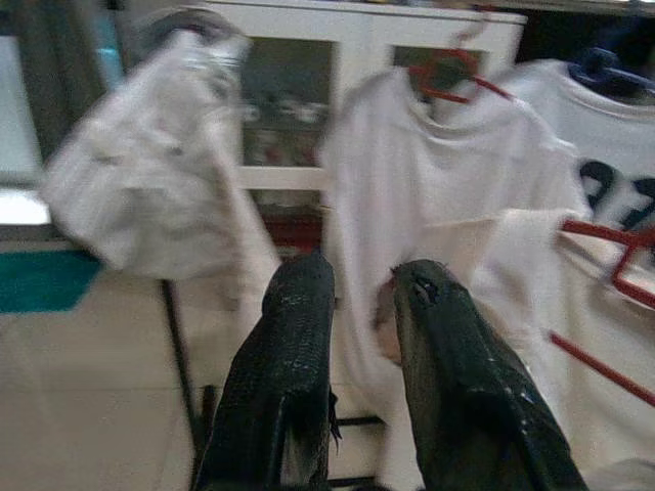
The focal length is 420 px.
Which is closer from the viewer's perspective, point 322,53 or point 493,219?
point 493,219

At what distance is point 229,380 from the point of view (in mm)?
64

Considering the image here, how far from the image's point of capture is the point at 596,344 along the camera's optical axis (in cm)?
28.1

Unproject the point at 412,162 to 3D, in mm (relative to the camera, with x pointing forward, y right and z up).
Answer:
(609, 121, 121)

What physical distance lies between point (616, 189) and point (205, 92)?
1.844 ft

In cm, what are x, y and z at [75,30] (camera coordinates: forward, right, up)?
(108.7, -67.7, 56.9)

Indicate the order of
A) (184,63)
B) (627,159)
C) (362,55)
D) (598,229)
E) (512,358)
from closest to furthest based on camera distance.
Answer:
(512,358), (598,229), (184,63), (627,159), (362,55)

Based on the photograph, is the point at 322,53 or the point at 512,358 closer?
the point at 512,358

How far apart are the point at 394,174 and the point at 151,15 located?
0.38m

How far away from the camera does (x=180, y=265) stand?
52.4cm

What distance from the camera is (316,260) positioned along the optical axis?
0.298ft

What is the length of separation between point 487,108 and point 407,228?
21.1 centimetres

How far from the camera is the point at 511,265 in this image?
0.29 m

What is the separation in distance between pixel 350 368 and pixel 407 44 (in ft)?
2.44

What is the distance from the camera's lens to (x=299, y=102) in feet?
3.50

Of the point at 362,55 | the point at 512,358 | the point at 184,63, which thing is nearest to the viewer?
the point at 512,358

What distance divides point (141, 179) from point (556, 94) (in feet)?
1.85

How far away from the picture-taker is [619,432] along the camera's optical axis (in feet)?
0.92

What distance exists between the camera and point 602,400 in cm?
28.2

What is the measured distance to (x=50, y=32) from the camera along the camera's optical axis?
3.546ft

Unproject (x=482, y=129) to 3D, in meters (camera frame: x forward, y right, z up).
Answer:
(0.534, 0.197, 0.149)

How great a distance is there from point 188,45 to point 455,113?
1.124ft

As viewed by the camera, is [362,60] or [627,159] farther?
[362,60]
